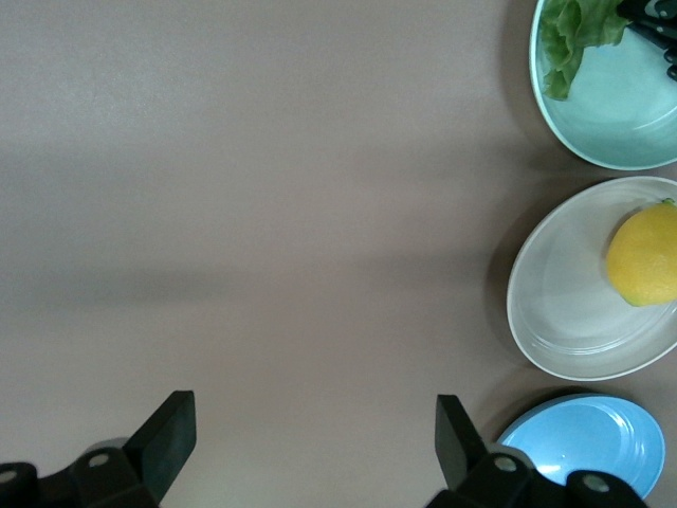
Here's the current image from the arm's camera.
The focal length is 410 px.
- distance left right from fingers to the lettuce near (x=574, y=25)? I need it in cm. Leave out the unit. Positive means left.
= -18.1
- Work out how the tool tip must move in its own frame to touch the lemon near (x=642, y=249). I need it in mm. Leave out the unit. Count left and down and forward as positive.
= (-250, -55, 166)
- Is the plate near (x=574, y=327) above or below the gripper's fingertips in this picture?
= Above.
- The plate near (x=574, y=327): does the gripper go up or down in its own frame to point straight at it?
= down
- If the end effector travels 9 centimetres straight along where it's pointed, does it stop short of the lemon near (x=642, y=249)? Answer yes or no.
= Yes.
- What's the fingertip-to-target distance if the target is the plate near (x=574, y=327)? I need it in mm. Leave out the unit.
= 335
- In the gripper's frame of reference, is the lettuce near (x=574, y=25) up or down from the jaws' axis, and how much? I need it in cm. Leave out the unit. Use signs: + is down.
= -22.0
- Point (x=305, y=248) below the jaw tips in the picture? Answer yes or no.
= No.
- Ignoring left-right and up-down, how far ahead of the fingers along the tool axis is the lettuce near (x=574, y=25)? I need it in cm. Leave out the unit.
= 15.3
